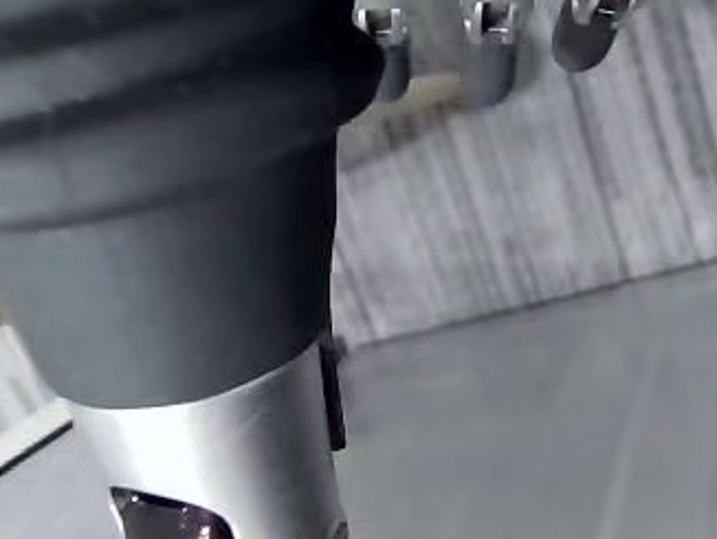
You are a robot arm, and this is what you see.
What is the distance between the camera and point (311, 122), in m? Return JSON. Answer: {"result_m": 0.060}
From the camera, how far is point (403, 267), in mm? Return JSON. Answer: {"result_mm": 737}
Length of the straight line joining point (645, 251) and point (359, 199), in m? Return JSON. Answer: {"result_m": 0.293}
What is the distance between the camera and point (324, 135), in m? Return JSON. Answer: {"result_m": 0.063}
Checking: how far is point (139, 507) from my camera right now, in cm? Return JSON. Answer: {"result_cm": 7.3}
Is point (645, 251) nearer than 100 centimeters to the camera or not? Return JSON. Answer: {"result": true}
